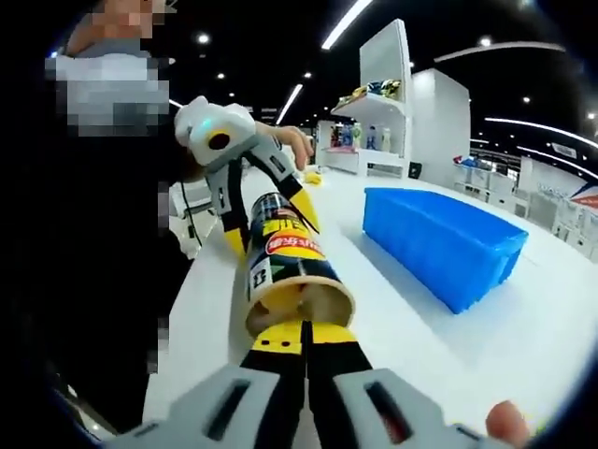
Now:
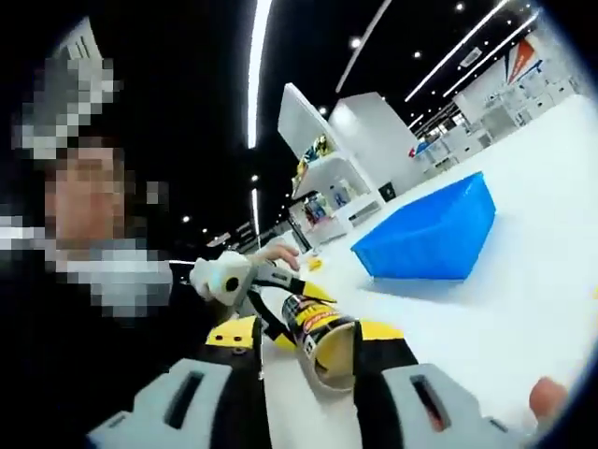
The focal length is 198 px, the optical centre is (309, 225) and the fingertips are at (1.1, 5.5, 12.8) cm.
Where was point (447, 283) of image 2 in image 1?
[435, 303]
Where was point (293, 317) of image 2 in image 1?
[263, 220]
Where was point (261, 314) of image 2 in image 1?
[229, 193]
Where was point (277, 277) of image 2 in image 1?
[275, 163]
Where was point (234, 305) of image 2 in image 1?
[207, 167]
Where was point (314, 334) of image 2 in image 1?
[276, 262]
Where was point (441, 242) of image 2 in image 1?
[457, 257]
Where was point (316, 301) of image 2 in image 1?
[298, 217]
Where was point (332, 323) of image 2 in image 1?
[306, 263]
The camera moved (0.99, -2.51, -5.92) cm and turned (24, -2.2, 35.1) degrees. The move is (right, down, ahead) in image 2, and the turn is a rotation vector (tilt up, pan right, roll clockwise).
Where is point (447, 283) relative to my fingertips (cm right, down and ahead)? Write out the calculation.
Same point in image 1: (435, 303)
Lens distortion: significant, but it mostly cancels in the depth
Without the rotation = (435, 303) rotated by (-24, 2.2, -35.1) degrees = (526, 298)
Parallax in x = 526 − 447 = 79 px
Pixels from centre = 526 − 309 = 217 px
Depth = (focal length × move right − pixels from centre × move ahead) / parallax = (198 × 0.99 − 217 × (-5.92)) / 79 = (196.02 − (-1284.64)) / 79 = 1480.66 / 79 = 18.7 cm
Right of the camera ≈ 16.6 cm
Down from the camera ≈ 7.1 cm
Offset = (right, down, depth) − fingertips = (16.6, 7.1, 18.7) − (1.1, 5.5, 12.8) = (15.5, 1.6, 5.9) cm
If I closed now, would that point be between the fingertips? no
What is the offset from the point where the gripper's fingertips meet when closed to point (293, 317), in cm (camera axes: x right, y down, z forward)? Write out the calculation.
Same point in image 1: (263, 220)
Lens distortion: too large to triangulate
Depth ≈ 22.6 cm
Right of the camera ≈ -1.9 cm
Down from the camera ≈ 11.5 cm
Offset = (right, down, depth) − fingertips = (-1.9, 11.5, 22.6) − (1.1, 5.5, 12.8) = (-3.0, 6.0, 9.8) cm
If I closed now, would that point be between the fingertips? no
